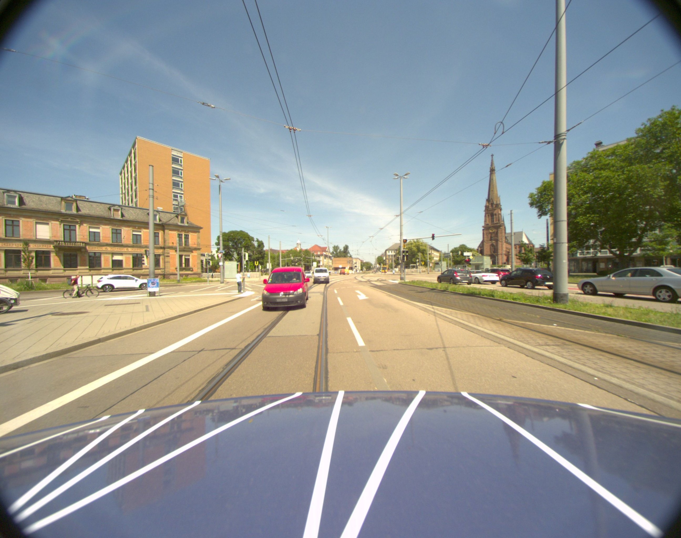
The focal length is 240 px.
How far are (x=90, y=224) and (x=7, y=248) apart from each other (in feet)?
29.4

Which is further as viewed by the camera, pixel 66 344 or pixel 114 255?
pixel 114 255

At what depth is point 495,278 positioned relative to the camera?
72.3 ft

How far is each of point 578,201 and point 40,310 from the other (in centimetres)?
5801

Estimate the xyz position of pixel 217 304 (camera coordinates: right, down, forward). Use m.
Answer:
(-6.34, 1.68, 12.20)

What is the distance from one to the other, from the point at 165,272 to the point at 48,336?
46.9 metres

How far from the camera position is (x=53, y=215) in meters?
35.6

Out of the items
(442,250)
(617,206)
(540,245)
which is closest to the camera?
(617,206)

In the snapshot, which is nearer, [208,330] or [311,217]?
[208,330]

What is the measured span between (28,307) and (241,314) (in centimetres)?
1179

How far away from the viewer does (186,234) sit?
47830mm

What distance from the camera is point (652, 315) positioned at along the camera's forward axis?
23.4 ft

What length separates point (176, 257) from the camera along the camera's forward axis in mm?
46353

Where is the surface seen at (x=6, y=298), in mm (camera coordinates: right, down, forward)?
(-12558, 982, 8965)

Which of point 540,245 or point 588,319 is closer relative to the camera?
point 588,319

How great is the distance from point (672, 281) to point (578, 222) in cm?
3782

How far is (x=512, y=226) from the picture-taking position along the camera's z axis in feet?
119

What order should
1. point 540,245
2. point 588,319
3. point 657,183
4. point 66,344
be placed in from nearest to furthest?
1. point 66,344
2. point 588,319
3. point 657,183
4. point 540,245

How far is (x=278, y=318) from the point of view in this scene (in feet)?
28.8

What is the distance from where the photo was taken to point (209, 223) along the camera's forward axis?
76.6m

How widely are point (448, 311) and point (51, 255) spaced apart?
54473mm

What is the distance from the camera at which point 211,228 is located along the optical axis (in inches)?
3043

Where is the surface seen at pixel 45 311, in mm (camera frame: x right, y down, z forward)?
(-12643, 1714, 10200)
